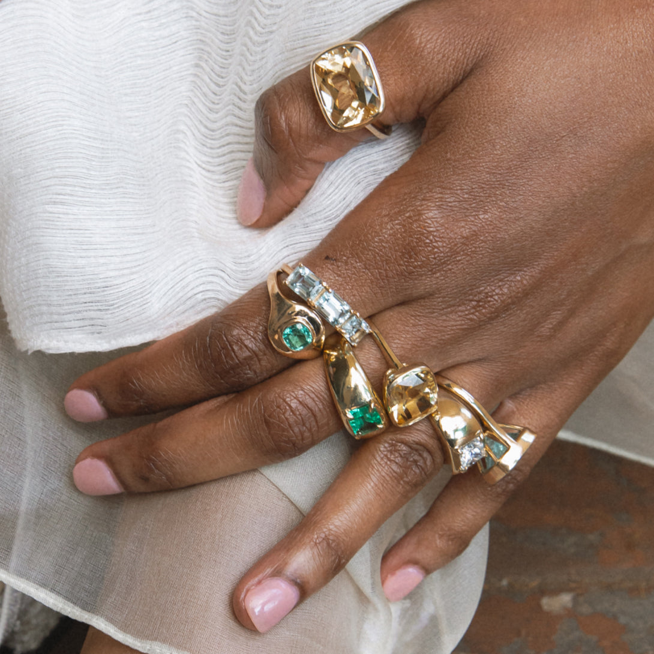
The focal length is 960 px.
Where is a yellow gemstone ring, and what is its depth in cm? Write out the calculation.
Position in the image: (348, 88)
Endpoints: (333, 47), (378, 138)
Size in pixels = sqrt((378 - 333)^2 + (138 - 47)^2) = 102 px
Real size: about 2.0 cm
Distance from the camera = focal length * real size / size in pixels = 960 * 2.0 / 102 = 18.8 cm
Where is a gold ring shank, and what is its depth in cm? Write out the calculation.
Position in the image: (353, 390)
Endpoints: (329, 336), (372, 435)
Size in pixels = sqrt((372 - 329)^2 + (435 - 336)^2) = 108 px
Real size: about 2.3 cm
Distance from the camera = focal length * real size / size in pixels = 960 * 2.3 / 108 = 20.4 cm
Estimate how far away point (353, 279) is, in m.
0.199
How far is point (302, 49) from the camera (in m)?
0.206
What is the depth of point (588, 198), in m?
0.208
